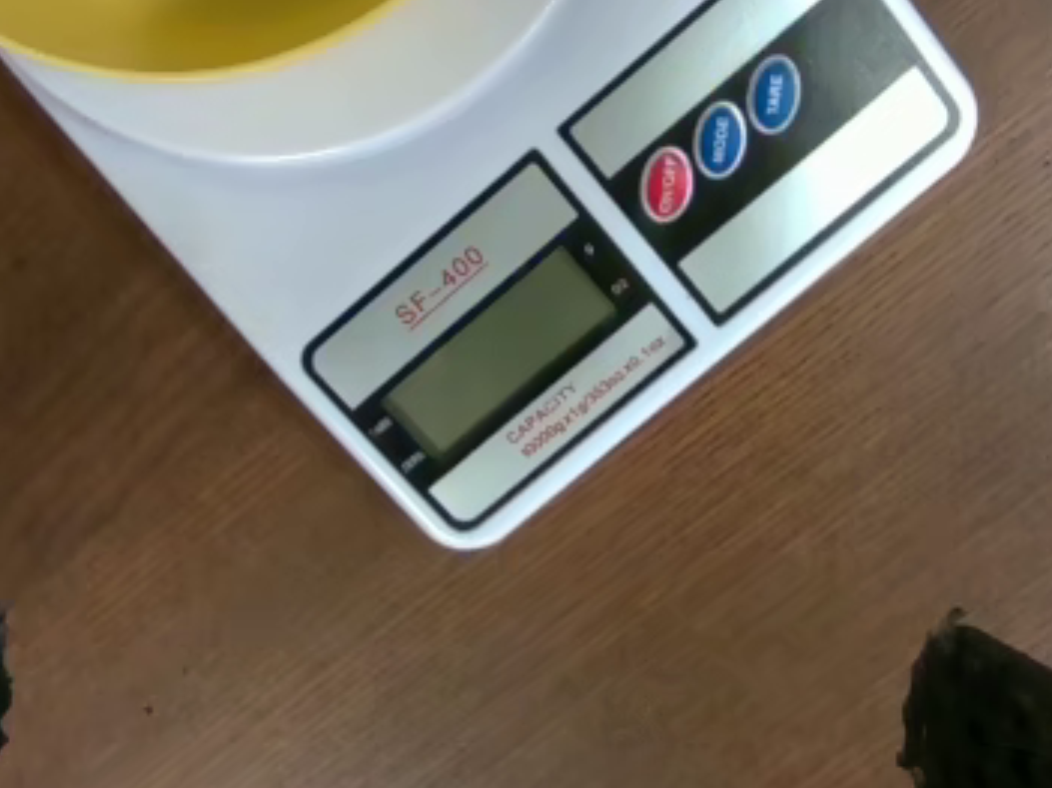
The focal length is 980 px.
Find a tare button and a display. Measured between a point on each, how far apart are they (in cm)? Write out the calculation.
Tare button: at (720, 127), depth ≈ 20.4 cm
Display: at (540, 319), depth ≈ 21.1 cm
Difference in the image plane ≈ 5.5 cm
Depth difference = 21.1 - 20.4 = 0.7 cm
Distance = sqrt(difference in the image plane^2 + depth difference^2) = sqrt(5.5^2 + 0.7^2) = 5.5 cm
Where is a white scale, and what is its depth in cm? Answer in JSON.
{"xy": [493, 208], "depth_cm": 20.5}
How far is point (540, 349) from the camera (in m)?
0.212
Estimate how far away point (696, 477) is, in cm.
23.2
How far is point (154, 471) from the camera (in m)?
0.238
